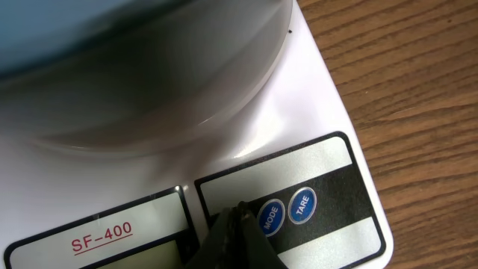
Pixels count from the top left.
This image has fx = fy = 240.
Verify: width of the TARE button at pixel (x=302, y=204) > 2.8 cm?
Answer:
no
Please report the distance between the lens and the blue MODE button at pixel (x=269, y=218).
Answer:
9.9 cm.
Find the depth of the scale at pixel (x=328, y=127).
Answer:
About 10.6 cm.
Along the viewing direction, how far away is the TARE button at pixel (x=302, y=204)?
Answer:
Around 10.0 cm.
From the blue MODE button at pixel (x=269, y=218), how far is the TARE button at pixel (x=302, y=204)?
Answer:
Close to 1.5 cm.
